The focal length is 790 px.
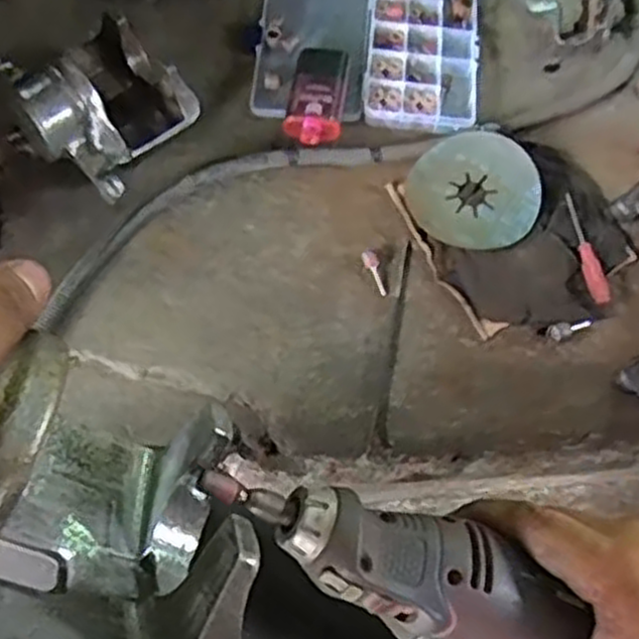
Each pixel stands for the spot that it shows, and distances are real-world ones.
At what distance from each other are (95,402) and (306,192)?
0.811 ft

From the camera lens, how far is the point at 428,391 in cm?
59.9

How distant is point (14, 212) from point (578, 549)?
0.536 metres

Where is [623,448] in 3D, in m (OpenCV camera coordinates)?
(0.241, 0.102, 0.616)

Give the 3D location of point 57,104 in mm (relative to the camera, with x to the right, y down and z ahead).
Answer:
(-199, -163, 613)

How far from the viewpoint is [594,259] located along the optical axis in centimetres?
64.1

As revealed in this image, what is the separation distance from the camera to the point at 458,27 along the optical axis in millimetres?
754

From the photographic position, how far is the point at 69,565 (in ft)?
0.838

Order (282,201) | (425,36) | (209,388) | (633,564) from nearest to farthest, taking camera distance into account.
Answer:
1. (633,564)
2. (209,388)
3. (282,201)
4. (425,36)

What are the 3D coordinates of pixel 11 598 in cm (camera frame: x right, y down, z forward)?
(-8.7, 7.8, 21.6)

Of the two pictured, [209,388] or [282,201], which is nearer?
[209,388]

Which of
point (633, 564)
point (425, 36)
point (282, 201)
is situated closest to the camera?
point (633, 564)

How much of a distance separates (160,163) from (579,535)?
50.3 centimetres

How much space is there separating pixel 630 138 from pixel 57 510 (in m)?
0.631

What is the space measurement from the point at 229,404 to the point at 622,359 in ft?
1.030

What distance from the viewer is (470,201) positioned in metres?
0.670

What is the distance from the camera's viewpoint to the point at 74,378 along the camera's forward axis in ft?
1.957

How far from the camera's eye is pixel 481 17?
782 millimetres

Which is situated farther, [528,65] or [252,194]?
[528,65]

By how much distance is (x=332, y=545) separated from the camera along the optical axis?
27.0 cm

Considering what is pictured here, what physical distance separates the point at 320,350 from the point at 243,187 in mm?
162

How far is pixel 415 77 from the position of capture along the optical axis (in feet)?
2.378
